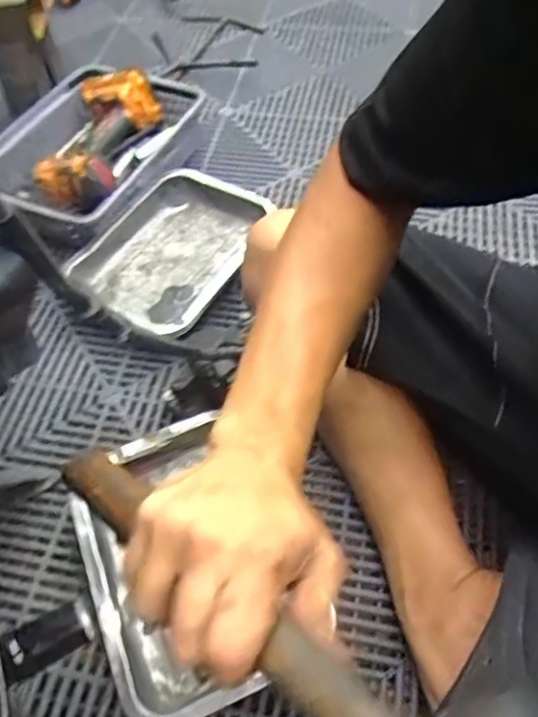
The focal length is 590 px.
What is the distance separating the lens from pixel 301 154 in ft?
2.978

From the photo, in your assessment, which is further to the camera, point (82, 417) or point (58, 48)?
point (58, 48)

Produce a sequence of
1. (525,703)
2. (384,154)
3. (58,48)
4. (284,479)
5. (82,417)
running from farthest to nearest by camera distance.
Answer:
(58,48)
(82,417)
(384,154)
(284,479)
(525,703)

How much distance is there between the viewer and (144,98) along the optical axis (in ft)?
2.822

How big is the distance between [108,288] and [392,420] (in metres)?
0.407

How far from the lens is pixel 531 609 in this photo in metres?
0.410

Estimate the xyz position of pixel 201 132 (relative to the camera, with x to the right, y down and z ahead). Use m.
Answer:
(-0.106, -0.349, 0.927)

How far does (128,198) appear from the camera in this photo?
78.4 cm

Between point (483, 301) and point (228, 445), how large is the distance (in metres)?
0.292

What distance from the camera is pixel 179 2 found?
1137 mm

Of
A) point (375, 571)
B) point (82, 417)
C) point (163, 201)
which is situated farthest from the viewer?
point (163, 201)

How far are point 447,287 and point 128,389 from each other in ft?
1.198

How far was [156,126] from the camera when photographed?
904mm

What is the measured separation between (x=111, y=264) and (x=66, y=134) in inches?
11.95

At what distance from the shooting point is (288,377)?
358 millimetres

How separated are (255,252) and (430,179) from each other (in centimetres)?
29.1

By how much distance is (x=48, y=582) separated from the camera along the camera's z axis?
55.3cm

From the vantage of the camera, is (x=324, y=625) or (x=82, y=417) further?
(x=82, y=417)

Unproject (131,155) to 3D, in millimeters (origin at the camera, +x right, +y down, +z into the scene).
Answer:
(-197, -290, 855)

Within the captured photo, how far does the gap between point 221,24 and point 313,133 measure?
0.359m

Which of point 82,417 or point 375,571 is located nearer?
point 375,571

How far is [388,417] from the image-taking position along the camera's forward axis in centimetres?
52.6

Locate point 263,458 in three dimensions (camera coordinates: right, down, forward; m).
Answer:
(-0.003, 0.056, 0.326)
